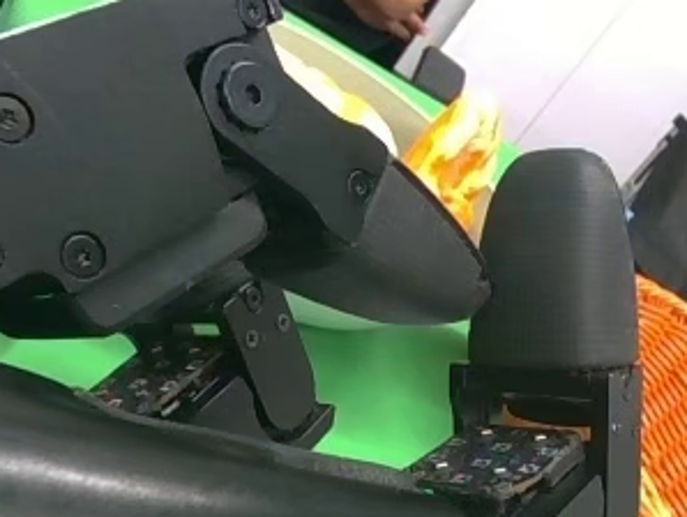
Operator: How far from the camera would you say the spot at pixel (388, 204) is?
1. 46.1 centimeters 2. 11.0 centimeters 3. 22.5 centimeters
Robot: 2.
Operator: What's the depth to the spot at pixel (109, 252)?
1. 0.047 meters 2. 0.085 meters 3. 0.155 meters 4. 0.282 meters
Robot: 2.
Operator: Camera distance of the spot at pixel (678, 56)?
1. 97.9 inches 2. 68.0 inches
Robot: 1.
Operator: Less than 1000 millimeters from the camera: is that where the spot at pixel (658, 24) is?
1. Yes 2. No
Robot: 2.
